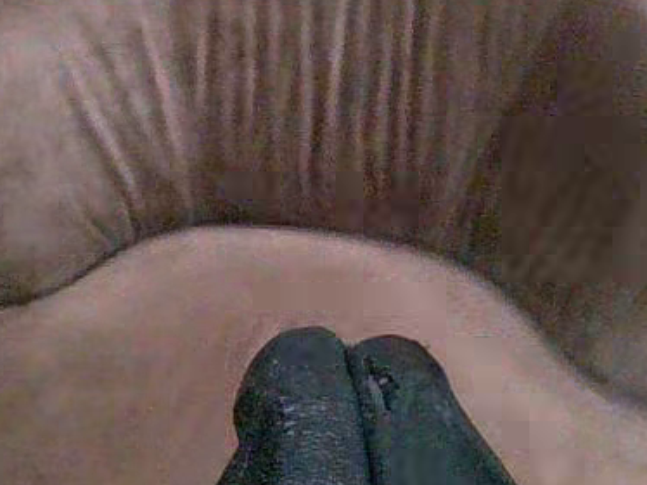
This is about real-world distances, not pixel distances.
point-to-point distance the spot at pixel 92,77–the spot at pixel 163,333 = 0.27 meters
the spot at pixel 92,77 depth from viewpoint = 0.71 meters
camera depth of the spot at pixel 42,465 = 0.55 meters
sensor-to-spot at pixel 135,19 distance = 0.74 meters
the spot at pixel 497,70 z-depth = 0.75 meters
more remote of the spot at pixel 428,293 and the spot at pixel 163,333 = the spot at pixel 428,293
